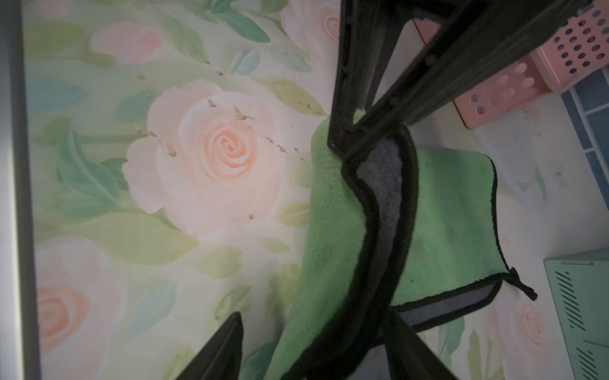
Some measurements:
> what in-plane offset gets the end effector aligned with the pink perforated basket at [533, 74] in the wrist cam view
[centimeters] Positive means right and up.
(21.6, 9.4)
> Is the pink perforated basket at [533, 74] still farther away than 9 cm along the line the tool tip is pointing? Answer yes or no.
yes
